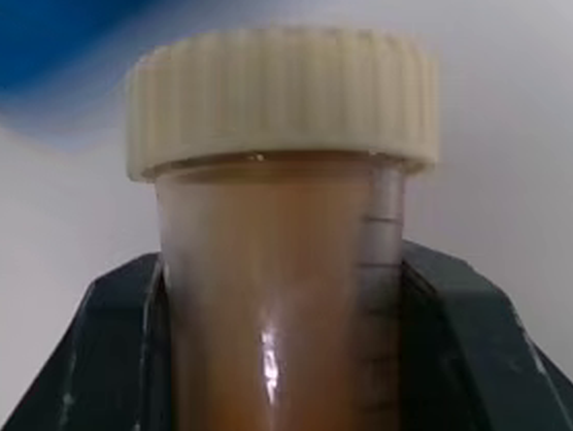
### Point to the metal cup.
I don't see the metal cup anywhere in the frame.

### Where in the image do you see a brown test tube, and how far from the camera (in inches)?
(283, 351), 3 inches

